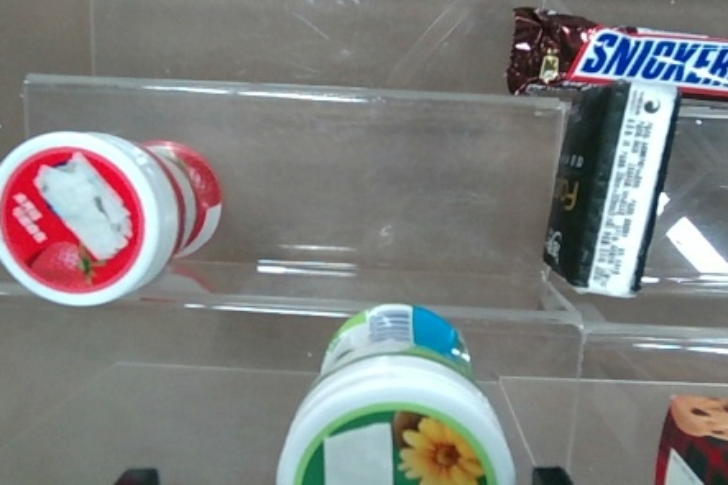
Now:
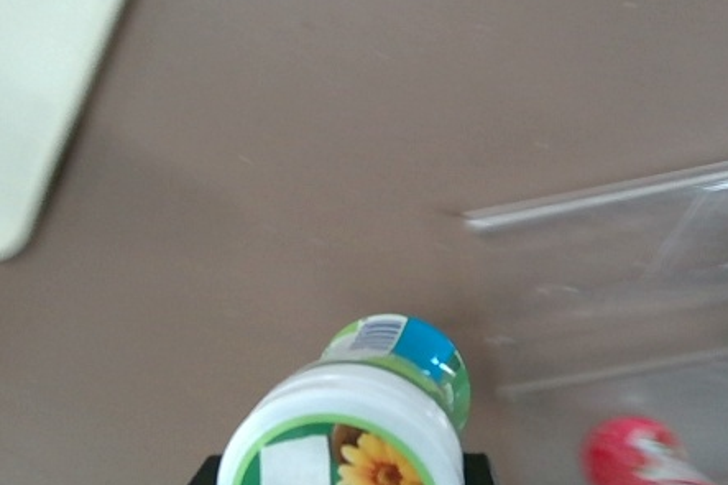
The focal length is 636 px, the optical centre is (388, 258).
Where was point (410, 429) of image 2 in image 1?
moved
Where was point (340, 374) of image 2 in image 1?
moved
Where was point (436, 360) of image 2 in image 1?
moved
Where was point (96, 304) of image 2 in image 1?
out of view
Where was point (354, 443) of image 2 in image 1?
moved
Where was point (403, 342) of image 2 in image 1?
moved
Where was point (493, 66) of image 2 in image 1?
out of view
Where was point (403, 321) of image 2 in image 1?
moved
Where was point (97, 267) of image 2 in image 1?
out of view
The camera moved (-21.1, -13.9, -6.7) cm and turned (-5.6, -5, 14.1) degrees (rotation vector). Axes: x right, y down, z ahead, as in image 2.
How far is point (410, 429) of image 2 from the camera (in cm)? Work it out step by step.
Match in image 1: it moved, so can't triangulate
Estimated depth ≈ 12.9 cm
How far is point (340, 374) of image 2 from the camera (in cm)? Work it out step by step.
Match in image 1: it moved, so can't triangulate
Estimated depth ≈ 13.8 cm
